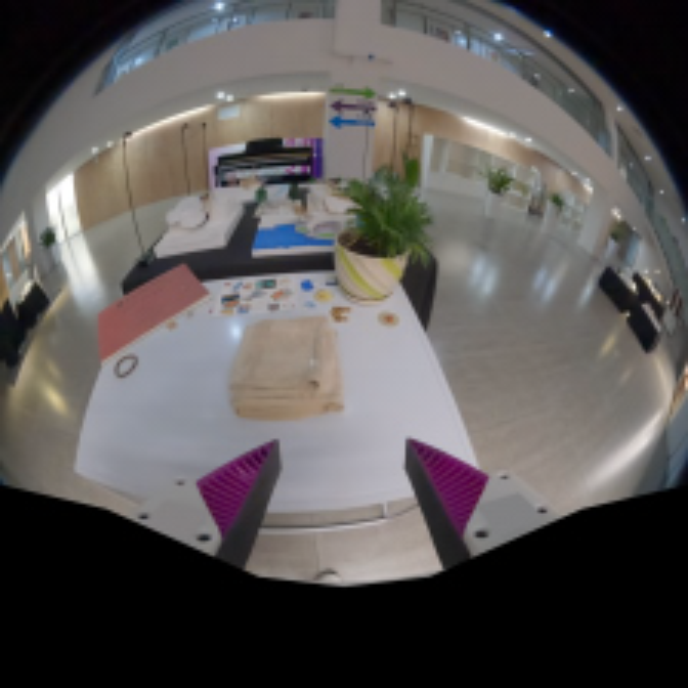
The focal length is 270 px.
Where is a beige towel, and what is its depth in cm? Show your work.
Pixel: (284, 370)
Endpoints: (230, 373), (340, 365)
Apparent size = sqrt((340 - 230)^2 + (373 - 365)^2) = 110 px
Real size: about 21.1 cm
Distance = focal length * real size / apparent size = 270 * 21.1 / 110 = 51.8 cm
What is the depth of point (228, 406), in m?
0.445
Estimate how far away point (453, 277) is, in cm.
236.5
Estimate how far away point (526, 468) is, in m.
1.107
